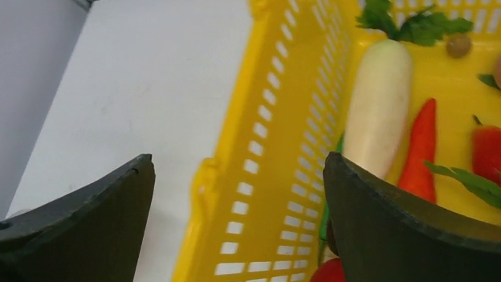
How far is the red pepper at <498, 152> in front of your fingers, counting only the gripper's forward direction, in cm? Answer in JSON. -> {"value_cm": 10.7}
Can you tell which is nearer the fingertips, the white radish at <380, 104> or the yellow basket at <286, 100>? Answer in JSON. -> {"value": "yellow basket"}
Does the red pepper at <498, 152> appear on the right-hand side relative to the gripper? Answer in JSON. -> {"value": true}
